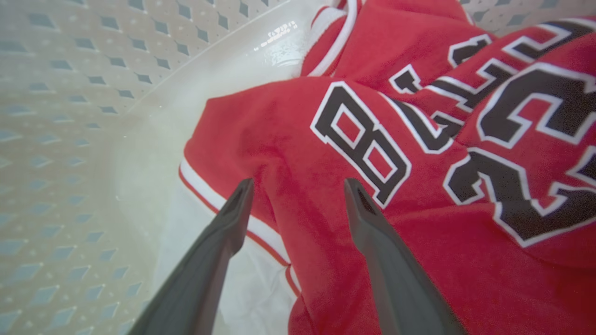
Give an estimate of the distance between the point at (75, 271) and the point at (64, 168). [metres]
0.057 metres.

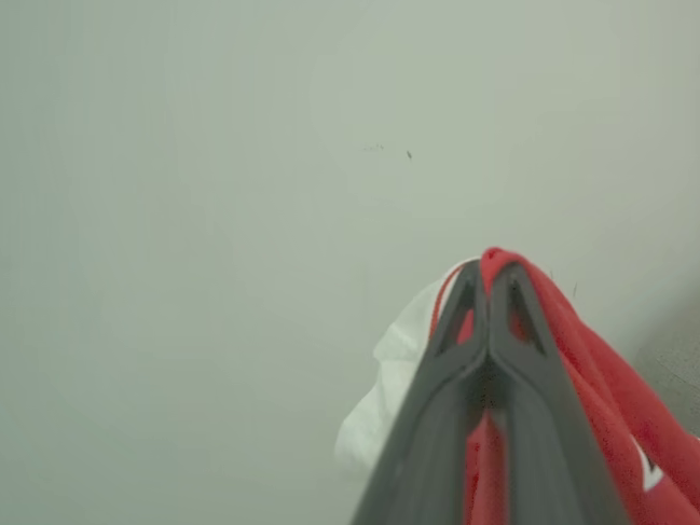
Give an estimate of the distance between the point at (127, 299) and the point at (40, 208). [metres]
0.102 metres.

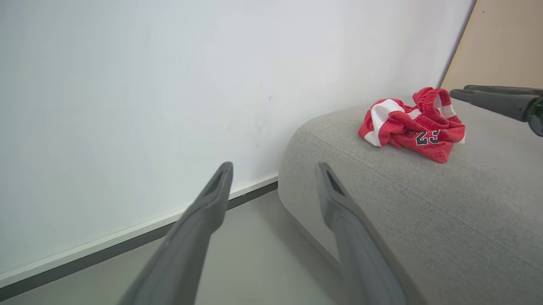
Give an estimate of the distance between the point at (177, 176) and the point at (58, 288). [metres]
0.341 metres.

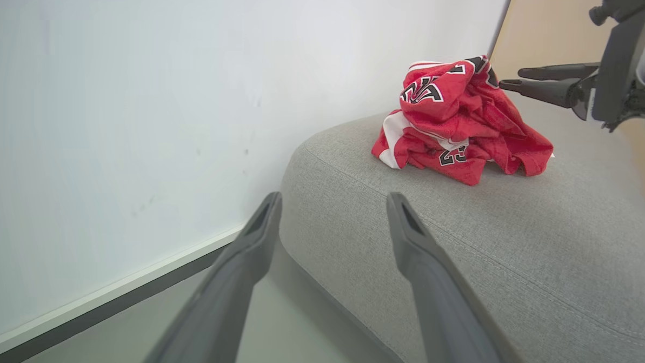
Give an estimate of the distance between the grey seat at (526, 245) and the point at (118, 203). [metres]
0.566 metres.

